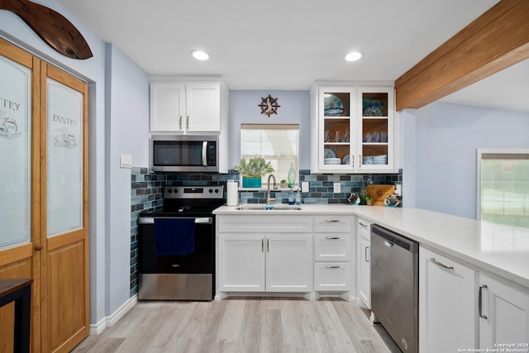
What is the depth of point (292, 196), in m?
3.18
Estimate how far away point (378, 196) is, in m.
3.11
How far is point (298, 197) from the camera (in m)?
3.20
